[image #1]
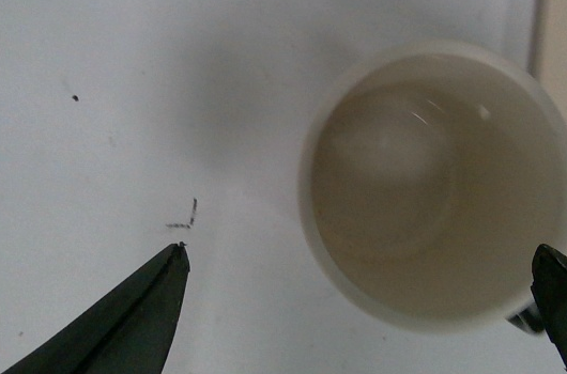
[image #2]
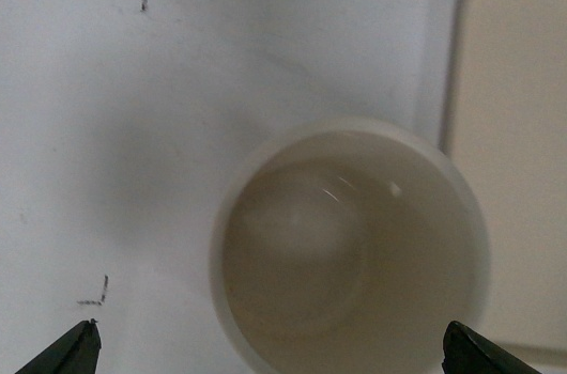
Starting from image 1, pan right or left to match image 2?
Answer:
right
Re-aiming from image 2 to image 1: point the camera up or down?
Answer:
down
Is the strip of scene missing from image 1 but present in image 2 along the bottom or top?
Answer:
top
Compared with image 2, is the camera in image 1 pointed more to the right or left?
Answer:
left
